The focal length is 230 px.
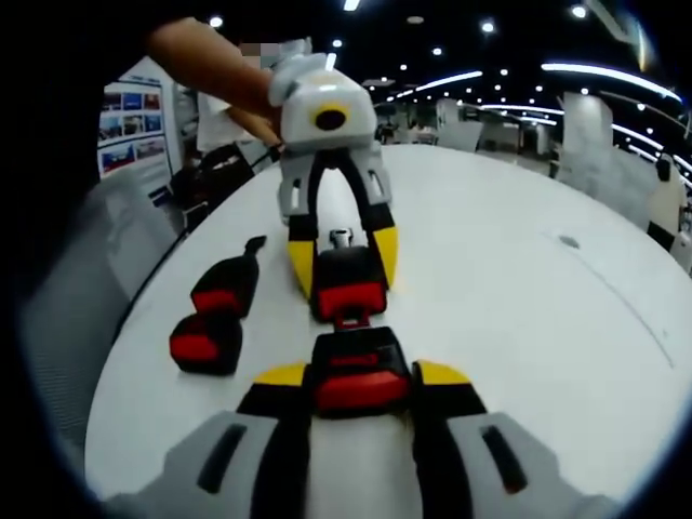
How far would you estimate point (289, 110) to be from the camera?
11.4 cm

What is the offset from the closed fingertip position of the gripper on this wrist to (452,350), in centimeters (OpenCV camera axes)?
(6.0, -0.6, 0.5)

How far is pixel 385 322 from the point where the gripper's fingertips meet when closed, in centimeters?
4.3

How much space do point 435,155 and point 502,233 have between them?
0.820 m

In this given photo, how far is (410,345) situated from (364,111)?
154 millimetres

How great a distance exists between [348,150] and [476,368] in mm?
186

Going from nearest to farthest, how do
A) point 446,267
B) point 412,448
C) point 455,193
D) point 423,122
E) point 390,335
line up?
point 412,448
point 390,335
point 446,267
point 455,193
point 423,122

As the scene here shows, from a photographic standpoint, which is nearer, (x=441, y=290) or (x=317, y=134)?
(x=317, y=134)

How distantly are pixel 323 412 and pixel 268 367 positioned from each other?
2.08 inches

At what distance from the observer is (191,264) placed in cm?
26.1

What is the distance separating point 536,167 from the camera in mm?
3464

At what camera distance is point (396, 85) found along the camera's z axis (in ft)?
14.700

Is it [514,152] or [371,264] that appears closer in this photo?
[371,264]

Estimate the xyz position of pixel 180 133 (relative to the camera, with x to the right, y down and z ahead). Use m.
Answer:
(-1.817, -1.371, 1.553)

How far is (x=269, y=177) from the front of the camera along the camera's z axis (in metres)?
0.751

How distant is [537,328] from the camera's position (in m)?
0.128

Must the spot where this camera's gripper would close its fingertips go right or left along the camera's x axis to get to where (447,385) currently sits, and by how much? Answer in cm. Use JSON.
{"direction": "right", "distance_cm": 3.4}

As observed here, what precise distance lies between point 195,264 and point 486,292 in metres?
0.345

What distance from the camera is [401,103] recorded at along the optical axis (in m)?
4.779

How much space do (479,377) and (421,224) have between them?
0.219m

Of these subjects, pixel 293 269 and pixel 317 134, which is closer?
pixel 317 134

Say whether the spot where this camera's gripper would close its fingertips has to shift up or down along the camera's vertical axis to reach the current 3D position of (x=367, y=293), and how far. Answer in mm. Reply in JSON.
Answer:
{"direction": "up", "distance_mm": 42}

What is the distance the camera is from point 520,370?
0.345 ft

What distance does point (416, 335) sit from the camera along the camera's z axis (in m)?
0.145

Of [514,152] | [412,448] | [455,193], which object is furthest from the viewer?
[514,152]

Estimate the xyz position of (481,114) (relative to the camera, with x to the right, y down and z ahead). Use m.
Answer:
(3.156, -3.716, 4.044)

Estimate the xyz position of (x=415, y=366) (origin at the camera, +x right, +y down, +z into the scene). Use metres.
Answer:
(0.031, 0.052, 0.105)
